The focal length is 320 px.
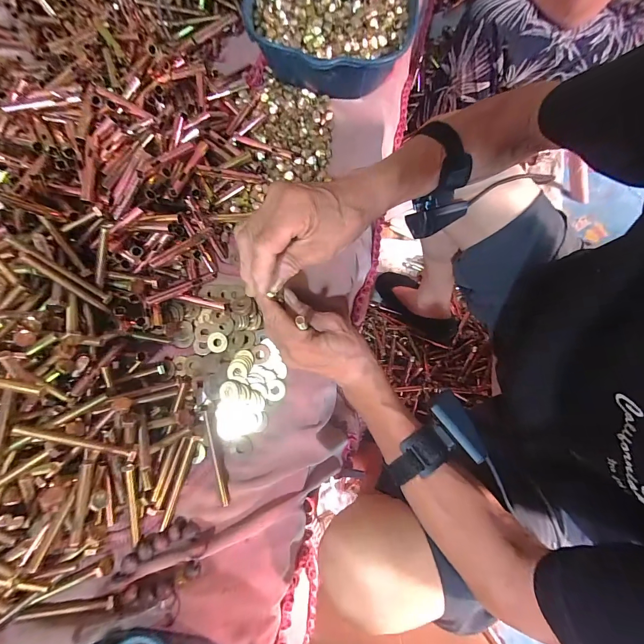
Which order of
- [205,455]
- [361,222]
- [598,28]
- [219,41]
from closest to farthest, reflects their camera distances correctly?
[361,222] < [205,455] < [219,41] < [598,28]

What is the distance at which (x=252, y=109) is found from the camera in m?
0.469

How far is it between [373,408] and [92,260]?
15.28 inches

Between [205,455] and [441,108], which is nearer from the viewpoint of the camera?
[205,455]

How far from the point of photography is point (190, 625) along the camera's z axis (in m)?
0.323

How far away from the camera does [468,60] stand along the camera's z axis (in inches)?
23.31

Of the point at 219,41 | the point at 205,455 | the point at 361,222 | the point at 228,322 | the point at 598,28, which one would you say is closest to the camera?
the point at 361,222

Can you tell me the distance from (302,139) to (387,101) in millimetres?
165

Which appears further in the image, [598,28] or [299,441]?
[598,28]

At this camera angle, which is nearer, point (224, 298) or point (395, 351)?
point (224, 298)

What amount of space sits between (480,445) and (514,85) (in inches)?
29.52

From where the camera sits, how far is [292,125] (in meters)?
0.453

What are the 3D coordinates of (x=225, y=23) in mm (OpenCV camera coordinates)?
(-154, -474, 513)

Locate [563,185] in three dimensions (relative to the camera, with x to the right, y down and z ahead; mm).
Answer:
(715, -405, 958)

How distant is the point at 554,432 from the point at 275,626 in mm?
370

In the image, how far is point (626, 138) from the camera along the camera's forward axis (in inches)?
11.89

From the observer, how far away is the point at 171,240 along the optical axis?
391mm

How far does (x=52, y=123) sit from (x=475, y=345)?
2.696 feet

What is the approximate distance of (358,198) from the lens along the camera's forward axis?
0.287 meters

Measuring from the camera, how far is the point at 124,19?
1.551 ft

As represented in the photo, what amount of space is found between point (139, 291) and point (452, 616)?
0.468 metres

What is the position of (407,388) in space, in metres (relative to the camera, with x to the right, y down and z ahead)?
(0.197, 0.153, 0.743)

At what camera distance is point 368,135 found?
483 mm
